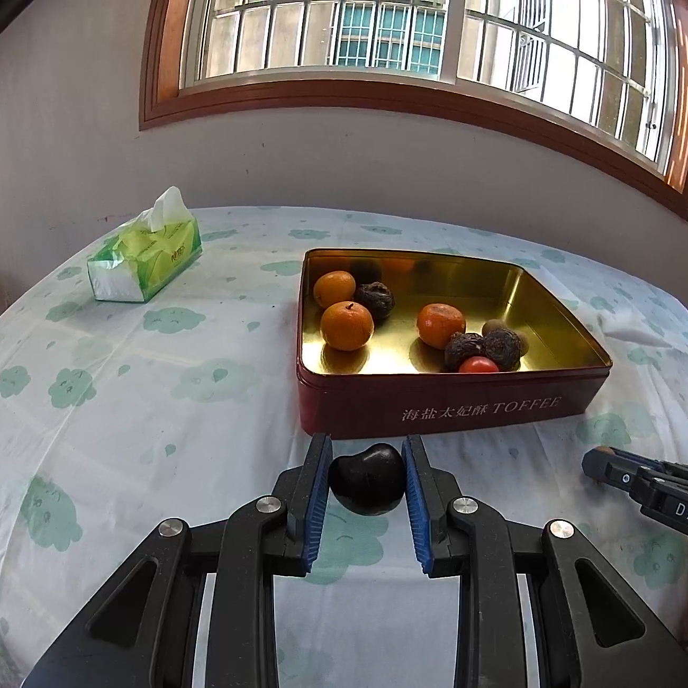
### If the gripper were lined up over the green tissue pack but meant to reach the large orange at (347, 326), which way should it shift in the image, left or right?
Right.

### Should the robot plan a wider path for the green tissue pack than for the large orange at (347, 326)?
Yes.

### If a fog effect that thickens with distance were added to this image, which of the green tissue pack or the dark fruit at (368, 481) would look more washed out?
The green tissue pack.

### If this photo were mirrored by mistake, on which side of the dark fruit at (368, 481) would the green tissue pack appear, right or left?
Right.

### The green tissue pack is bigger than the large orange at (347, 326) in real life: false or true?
True.

